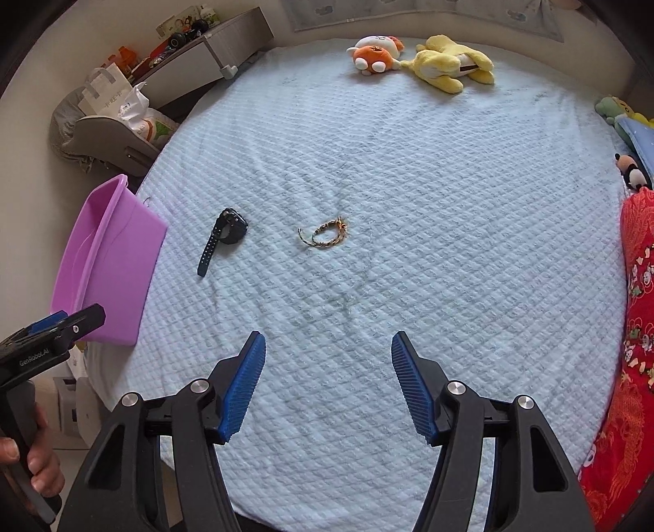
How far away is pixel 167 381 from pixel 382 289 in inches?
16.47

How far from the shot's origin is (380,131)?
44.7cm

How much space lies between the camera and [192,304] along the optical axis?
1.370 ft

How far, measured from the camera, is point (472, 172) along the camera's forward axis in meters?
0.366

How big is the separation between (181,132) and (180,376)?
78.4cm

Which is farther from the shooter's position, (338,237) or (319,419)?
(338,237)

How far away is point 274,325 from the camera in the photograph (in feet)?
1.192

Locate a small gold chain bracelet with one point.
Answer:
[327, 235]

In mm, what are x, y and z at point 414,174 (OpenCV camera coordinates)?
(150, -181, 393)

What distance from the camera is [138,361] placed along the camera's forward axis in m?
0.412

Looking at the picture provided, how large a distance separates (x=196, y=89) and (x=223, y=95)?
165 mm

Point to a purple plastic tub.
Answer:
(102, 262)

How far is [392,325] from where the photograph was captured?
0.325m

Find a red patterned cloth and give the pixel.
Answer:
(630, 348)

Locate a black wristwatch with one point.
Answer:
(229, 229)

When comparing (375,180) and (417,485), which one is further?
(375,180)

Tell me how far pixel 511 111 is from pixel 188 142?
0.926 m

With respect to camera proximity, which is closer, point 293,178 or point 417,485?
point 417,485

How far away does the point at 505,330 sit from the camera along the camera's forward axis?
11.03 inches

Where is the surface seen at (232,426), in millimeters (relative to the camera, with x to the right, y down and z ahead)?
(-32, 49, 70)

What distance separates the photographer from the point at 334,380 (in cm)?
31.8
